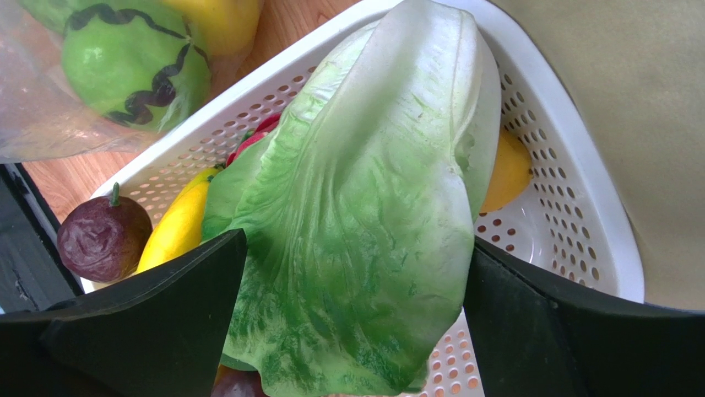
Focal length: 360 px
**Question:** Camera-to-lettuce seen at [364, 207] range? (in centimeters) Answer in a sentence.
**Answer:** The lettuce seen at [364, 207] lies at roughly 12.2 cm from the camera.

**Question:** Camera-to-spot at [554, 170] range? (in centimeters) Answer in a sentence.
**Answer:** The spot at [554, 170] lies at roughly 19.2 cm from the camera.

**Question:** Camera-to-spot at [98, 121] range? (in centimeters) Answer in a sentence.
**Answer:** The spot at [98, 121] lies at roughly 21.6 cm from the camera.

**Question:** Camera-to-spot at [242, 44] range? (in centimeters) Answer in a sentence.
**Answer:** The spot at [242, 44] lies at roughly 27.0 cm from the camera.

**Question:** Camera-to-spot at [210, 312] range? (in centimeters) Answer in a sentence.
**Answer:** The spot at [210, 312] lies at roughly 11.5 cm from the camera.

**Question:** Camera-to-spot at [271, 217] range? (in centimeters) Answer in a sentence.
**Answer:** The spot at [271, 217] lies at roughly 14.1 cm from the camera.

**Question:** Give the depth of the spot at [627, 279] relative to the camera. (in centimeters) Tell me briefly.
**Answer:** The depth at the spot at [627, 279] is 16.8 cm.

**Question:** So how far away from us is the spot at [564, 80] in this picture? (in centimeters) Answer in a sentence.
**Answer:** The picture puts the spot at [564, 80] at a depth of 15.6 cm.

